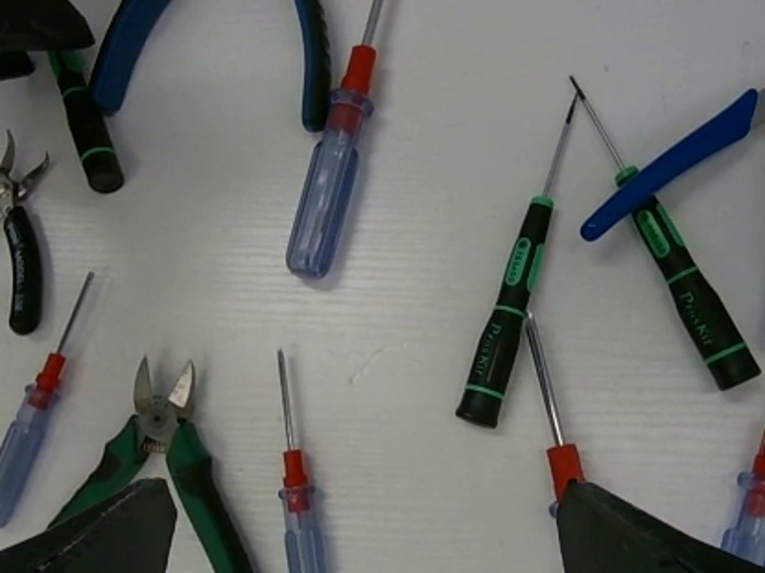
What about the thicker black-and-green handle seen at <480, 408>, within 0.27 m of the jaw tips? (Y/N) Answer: Y
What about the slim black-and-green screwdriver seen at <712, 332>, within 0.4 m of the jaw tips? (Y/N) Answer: Y
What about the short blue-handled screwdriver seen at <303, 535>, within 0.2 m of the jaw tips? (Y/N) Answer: Y
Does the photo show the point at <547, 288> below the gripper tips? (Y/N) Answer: N
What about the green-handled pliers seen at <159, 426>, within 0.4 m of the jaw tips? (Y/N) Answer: Y
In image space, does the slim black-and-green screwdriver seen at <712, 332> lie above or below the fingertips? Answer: above
